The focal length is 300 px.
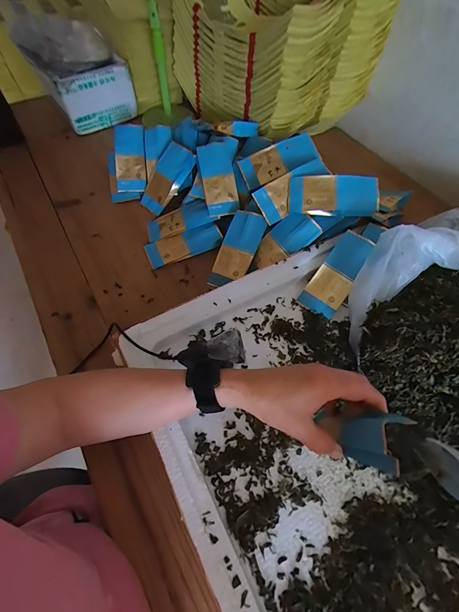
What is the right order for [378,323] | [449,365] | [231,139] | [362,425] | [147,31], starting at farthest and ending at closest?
[147,31], [231,139], [378,323], [449,365], [362,425]

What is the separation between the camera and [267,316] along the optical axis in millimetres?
434

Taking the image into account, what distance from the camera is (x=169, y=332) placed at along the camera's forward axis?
39.6cm

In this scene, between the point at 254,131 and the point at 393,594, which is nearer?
the point at 393,594

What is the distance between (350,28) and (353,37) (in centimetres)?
1.9

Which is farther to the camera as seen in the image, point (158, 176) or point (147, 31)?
point (147, 31)

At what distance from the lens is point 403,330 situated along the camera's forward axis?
0.322m

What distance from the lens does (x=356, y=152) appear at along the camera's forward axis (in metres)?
0.700

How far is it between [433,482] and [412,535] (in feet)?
0.191

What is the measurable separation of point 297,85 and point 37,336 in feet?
3.838

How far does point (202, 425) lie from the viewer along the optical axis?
0.359 m

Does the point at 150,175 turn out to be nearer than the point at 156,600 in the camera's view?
No

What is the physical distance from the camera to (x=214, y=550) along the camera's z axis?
28.1 cm

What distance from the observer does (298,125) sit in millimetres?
592

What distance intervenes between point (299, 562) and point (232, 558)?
7.0cm

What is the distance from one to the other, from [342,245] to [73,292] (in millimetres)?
417

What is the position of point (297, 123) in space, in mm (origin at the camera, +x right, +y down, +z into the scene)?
(133, -357, 580)

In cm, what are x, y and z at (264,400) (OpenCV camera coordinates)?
(3.3, 9.0, 28.1)

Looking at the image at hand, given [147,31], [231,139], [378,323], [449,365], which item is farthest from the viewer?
[147,31]

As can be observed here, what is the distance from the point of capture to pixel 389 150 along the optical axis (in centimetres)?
64.1

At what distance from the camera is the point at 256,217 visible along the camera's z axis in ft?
1.531

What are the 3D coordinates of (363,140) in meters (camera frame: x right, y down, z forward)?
(0.304, -0.375, 0.671)

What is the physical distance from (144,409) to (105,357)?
0.148m
